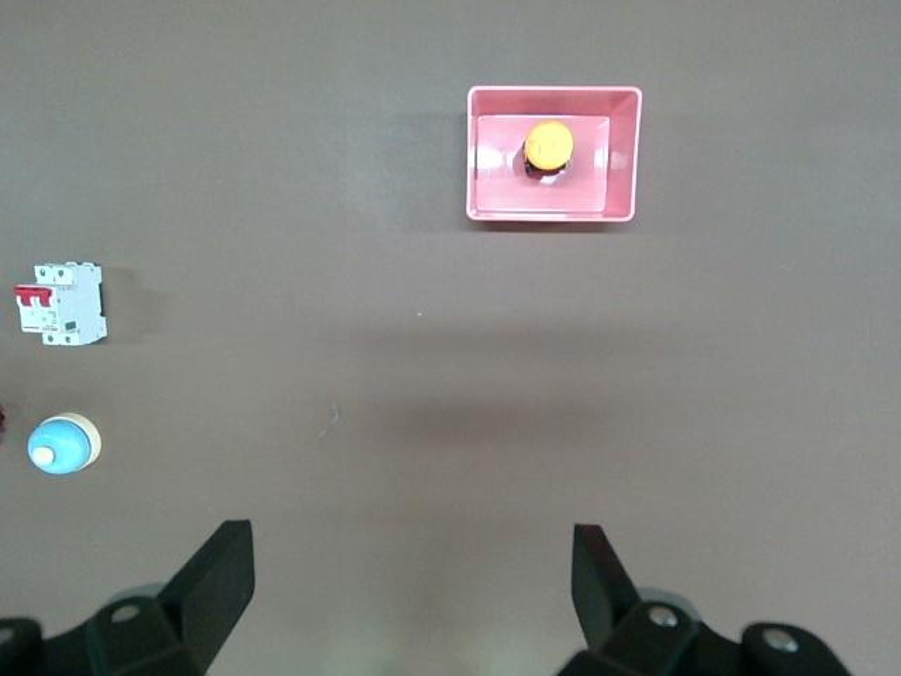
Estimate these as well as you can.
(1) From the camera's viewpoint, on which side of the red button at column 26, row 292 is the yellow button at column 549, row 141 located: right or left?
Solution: right
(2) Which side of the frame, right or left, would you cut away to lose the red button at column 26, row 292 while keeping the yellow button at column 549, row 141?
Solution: left
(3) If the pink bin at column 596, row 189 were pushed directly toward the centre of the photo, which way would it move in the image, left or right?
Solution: left
